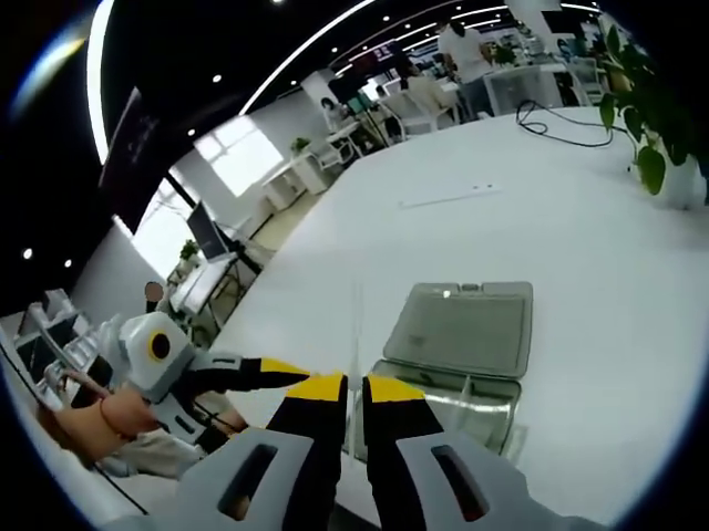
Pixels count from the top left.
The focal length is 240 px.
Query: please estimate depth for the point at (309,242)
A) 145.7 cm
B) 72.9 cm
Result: B)
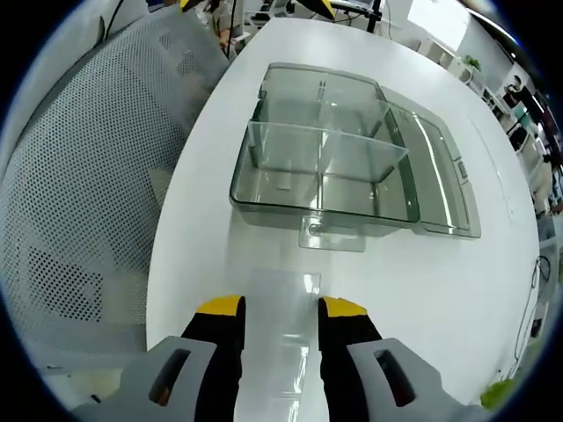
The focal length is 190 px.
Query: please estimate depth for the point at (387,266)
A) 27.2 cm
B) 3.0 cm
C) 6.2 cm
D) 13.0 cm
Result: D)
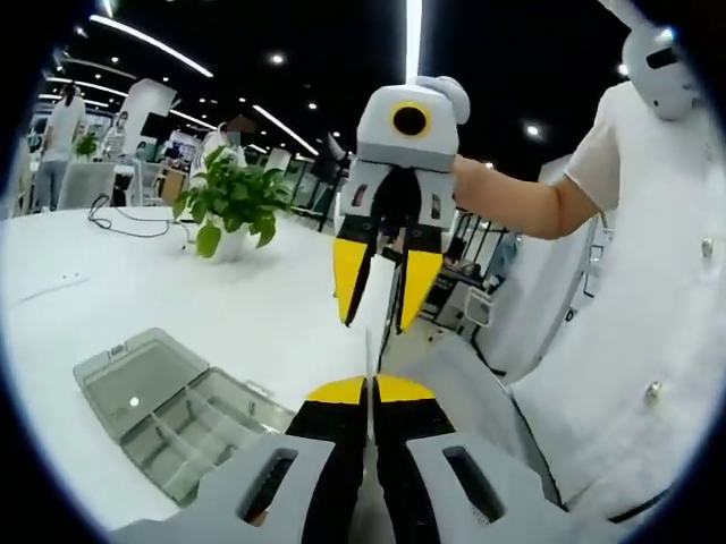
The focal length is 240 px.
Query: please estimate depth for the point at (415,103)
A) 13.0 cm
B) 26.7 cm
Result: A)
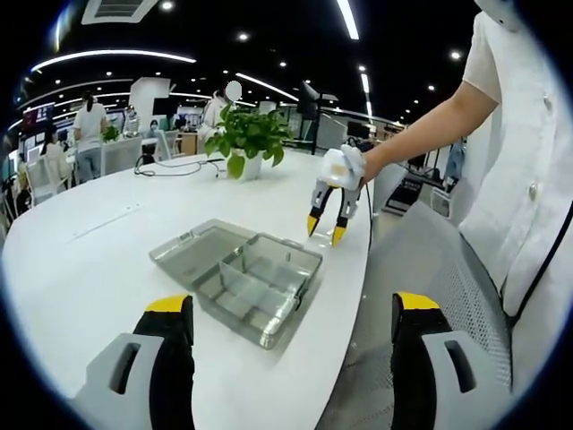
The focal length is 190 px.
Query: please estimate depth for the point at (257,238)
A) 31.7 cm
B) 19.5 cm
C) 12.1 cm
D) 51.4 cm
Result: A)
